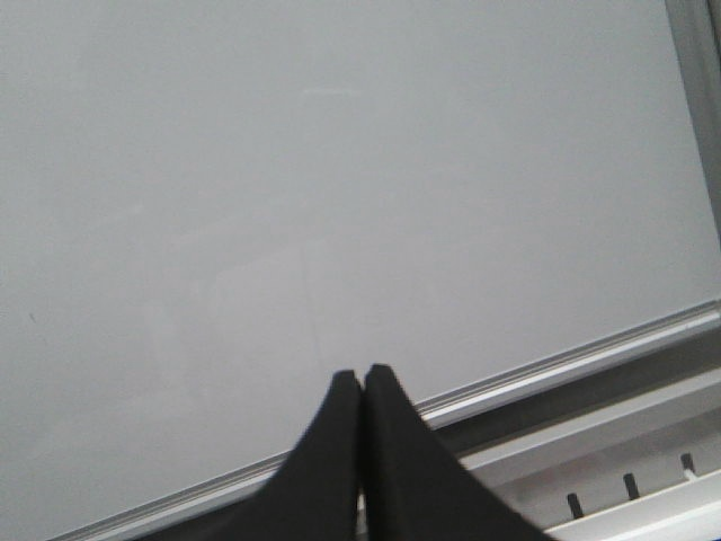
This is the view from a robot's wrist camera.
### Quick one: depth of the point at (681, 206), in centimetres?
I'd estimate 31.8cm.

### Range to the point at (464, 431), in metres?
The camera is 0.361m from the point at (464, 431).

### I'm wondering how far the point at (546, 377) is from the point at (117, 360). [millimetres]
Approximately 258mm.

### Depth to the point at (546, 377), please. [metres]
Maybe 0.336m.

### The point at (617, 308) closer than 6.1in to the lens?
no

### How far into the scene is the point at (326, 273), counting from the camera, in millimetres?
321mm or so.

